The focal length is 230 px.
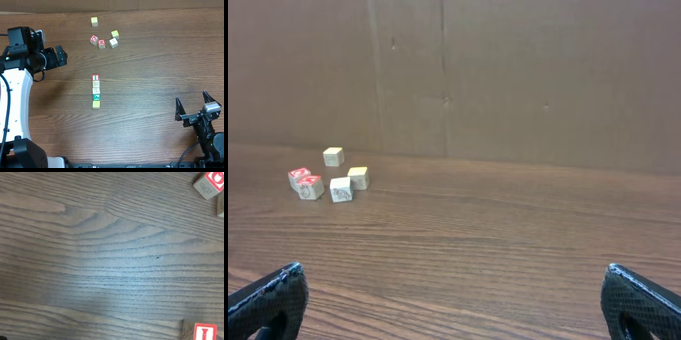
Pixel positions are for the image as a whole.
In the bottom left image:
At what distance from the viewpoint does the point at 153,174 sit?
1.025 feet

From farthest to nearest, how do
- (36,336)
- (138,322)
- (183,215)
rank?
(183,215), (138,322), (36,336)

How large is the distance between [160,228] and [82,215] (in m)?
0.102

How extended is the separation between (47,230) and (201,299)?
216 millimetres

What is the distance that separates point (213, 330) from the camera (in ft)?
0.879

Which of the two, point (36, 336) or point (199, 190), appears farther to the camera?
point (199, 190)

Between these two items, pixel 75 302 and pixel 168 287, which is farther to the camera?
pixel 168 287

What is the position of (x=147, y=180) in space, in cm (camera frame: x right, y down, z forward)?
(4.8, -9.9, 31.0)

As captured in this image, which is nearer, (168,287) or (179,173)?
(168,287)

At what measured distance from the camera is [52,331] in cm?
26.8

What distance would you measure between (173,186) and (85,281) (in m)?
0.175

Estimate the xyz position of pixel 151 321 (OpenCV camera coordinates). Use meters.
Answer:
(0.050, 0.083, 0.288)

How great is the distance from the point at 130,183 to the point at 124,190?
1.3 centimetres

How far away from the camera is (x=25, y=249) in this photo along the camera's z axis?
0.275 metres

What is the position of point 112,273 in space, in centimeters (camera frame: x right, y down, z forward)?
(0.1, 2.2, 28.7)

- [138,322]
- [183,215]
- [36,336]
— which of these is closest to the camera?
[36,336]

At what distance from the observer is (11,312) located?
264 mm

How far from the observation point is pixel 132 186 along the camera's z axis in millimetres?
306

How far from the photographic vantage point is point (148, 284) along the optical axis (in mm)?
293

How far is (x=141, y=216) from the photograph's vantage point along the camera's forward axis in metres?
0.302

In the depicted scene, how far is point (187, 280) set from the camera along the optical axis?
0.302m

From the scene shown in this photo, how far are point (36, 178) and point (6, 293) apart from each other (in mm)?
138

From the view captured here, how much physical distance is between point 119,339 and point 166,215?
0.171 m
